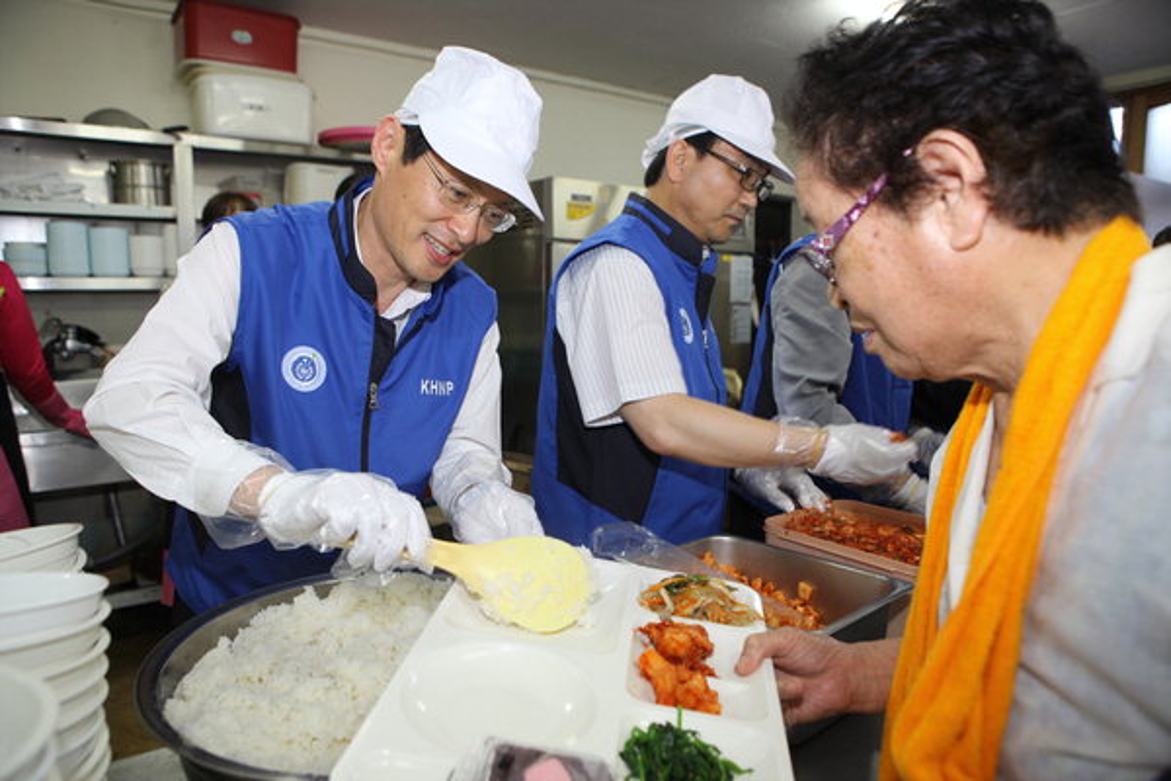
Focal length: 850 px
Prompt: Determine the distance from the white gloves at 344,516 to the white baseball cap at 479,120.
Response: It comes to 21.1 in.

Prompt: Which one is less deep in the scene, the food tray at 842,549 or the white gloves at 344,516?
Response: The white gloves is closer to the camera.

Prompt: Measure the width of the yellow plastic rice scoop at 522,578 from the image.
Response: It's about 3.5 in across.

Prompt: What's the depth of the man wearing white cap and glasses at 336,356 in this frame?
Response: About 45.5 in.

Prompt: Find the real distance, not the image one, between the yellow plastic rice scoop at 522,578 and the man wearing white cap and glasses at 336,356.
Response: I'd say 18.7 in.

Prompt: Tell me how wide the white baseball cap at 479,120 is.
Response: roughly 6.0 in

